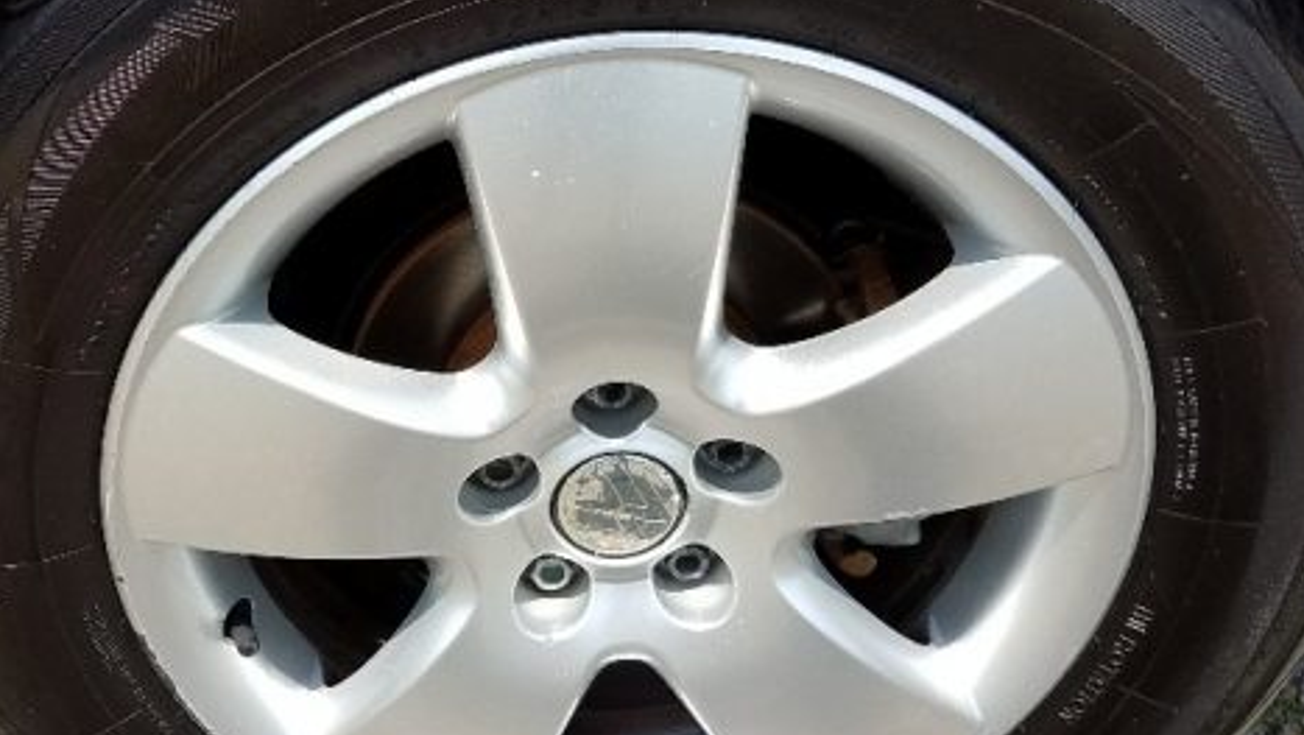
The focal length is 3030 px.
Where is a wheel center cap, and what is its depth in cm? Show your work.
Location: (618, 504)
Edge pixels: (554, 512), (685, 496)
Size in pixels = √((685 - 554)² + (512 - 496)²) = 132 px
True size ≈ 5.5 cm
Distance from the camera = focal length × true size / size in pixels = 3030 × 5.5 / 132 = 126.2 cm
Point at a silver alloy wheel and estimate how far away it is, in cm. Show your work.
Location: (663, 537)
Edge pixels: (110, 546), (1149, 403)
Size in pixels = √((1149 - 110)² + (546 - 403)²) = 1049 px
True size ≈ 43.2 cm
Distance from the camera = focal length × true size / size in pixels = 3030 × 43.2 / 1049 = 124.8 cm
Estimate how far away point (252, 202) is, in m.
1.179
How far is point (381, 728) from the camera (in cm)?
130.3
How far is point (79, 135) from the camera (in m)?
1.165
